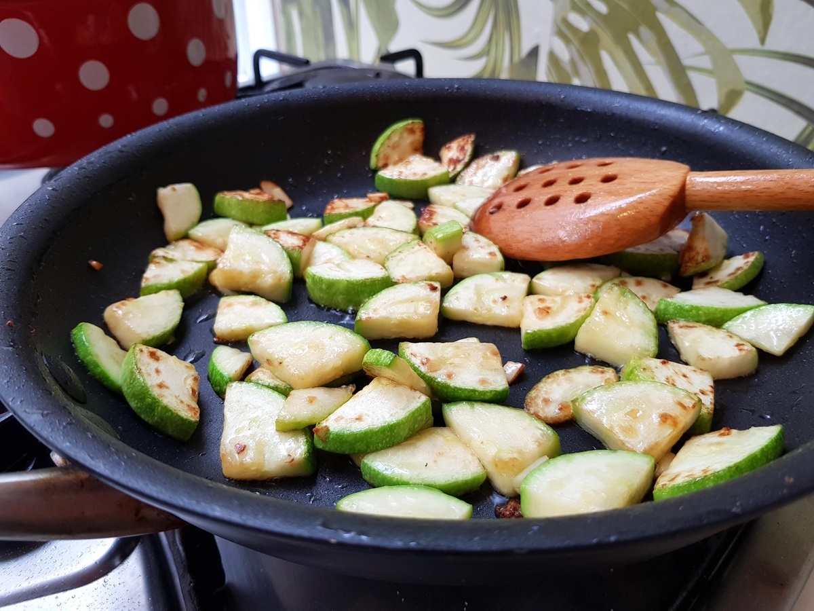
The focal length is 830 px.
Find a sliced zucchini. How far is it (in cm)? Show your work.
Position in the image: (406, 504)
Endpoints: (338, 500), (471, 506)
Apparent size = sqrt((471 - 338)**2 + (506 - 500)**2) = 133 px
Actual size ~ 4.3 cm
Depth = focal length * actual size / apparent size = 830 * 4.3 / 133 = 26.8 cm
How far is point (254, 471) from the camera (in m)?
0.292
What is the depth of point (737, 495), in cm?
21.9
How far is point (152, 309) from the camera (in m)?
0.359
